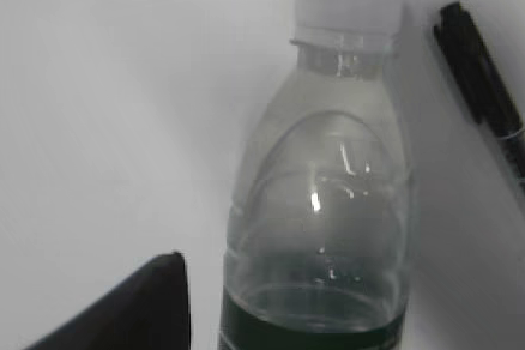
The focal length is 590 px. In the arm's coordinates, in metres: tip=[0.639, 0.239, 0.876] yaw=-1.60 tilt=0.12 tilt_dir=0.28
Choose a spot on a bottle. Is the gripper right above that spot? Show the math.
Bottle: pixel (319, 231)
Spot straight below the gripper: (361, 217)
Error right in the image ≈ -0.012 m
Error up in the image ≈ -0.002 m
Image right, in the arm's axes = (cos(yaw), sin(yaw)) = (cos(-1.60), sin(-1.60)) = (-0.029, -1.000)
Image up, in the arm's axes = (-sin(yaw), cos(yaw)) = (1.000, -0.029)
Move = error right × image right + error up × image up = -0.012 × (-0.029, -1.000) + (-0.002) × (1.000, -0.029) = (-0.002, 0.012) m
New position = tip + move = (0.639, 0.239) + (-0.002, 0.012) = (0.637, 0.251) m
Distance to move = √((-0.002)² + 0.012²) = 0.012 m
Lined up (within 0.02 m)? 0.012 < 0.02, so yes
